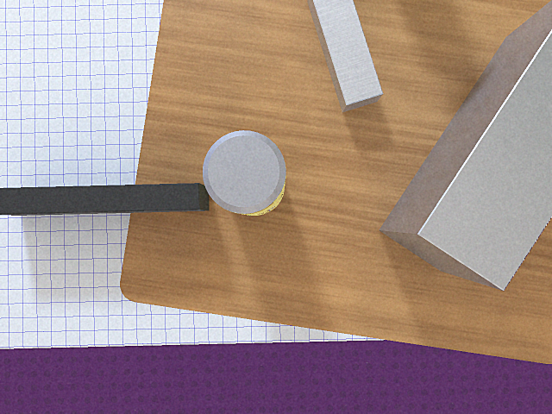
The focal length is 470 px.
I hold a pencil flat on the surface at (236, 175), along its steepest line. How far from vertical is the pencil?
90°
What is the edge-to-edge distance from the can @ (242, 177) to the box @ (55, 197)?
0.016 metres
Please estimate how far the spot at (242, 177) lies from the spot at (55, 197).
0.178 metres
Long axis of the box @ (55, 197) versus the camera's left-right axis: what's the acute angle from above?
1°
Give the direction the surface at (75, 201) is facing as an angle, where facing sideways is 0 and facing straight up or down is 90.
90°
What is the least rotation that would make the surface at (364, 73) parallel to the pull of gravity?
90°
